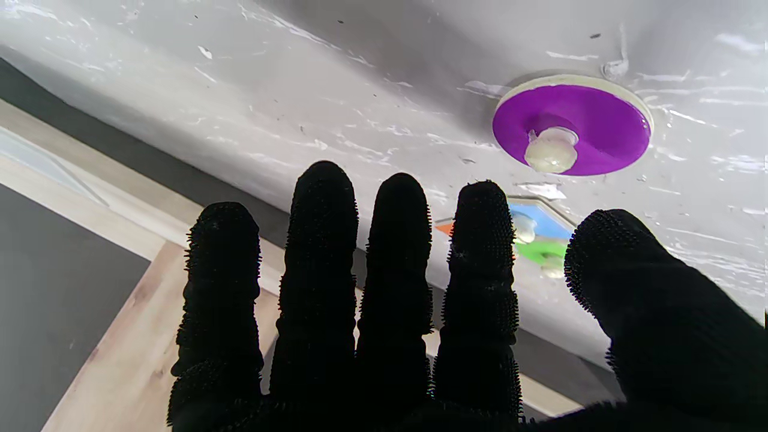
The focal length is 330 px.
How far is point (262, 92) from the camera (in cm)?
16.8
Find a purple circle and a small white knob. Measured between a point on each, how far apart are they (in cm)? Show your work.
Purple circle: at (582, 108), depth ≈ 8.8 cm
Small white knob: at (550, 152), depth ≈ 9.7 cm
Gap across the image ≈ 1.1 cm
Depth gap = 9.7 − 8.8 = 0.9 cm
Total distance = √(gap across the image² + depth gap²) = √(1.1² + 0.9²) = 1.4 cm
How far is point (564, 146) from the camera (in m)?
0.096
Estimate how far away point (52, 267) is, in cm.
43.4
